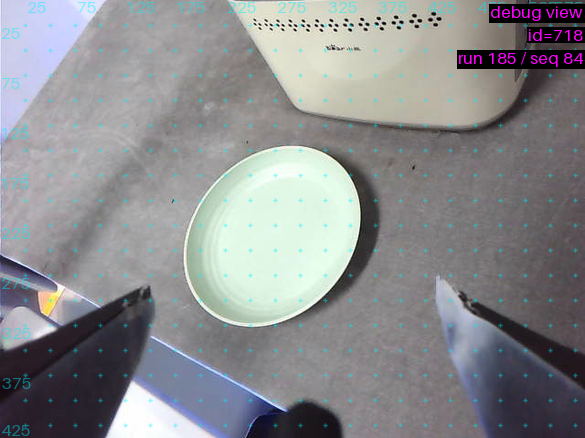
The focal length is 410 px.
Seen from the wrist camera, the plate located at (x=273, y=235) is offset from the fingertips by 2.8 centimeters left.
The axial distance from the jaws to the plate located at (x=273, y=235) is 27.9 centimeters.
